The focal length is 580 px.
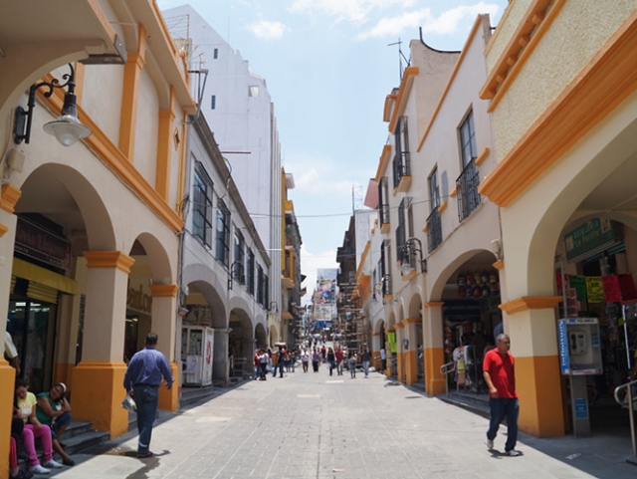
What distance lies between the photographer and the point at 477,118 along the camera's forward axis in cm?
1186

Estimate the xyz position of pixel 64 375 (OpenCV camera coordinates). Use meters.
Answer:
(-5.31, 2.85, 12.13)

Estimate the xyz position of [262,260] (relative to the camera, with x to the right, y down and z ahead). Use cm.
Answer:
(-328, 122, 3388)

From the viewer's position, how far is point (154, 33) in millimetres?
10938

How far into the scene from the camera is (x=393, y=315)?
1022 inches

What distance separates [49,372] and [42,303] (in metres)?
1.48

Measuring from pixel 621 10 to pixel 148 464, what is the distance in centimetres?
764

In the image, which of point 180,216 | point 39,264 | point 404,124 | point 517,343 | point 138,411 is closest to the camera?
point 138,411

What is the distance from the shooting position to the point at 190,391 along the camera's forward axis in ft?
53.8

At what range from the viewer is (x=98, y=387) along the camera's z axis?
30.3 feet

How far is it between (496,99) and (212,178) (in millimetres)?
9815

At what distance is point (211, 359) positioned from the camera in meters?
19.2

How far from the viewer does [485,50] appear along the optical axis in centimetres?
1121

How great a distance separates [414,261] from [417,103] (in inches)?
194

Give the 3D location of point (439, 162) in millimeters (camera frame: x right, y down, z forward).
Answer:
(3169, -2008, 15227)

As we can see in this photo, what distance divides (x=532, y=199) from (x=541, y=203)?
361 mm

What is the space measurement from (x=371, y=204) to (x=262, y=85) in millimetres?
11569

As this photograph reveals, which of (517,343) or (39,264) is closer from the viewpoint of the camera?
(517,343)

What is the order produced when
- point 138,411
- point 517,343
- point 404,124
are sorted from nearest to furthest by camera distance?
point 138,411 → point 517,343 → point 404,124

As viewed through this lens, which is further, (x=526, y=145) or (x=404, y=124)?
(x=404, y=124)

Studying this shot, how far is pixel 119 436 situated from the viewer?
936 cm

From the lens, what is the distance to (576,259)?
11570 millimetres

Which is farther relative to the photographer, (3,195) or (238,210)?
(238,210)
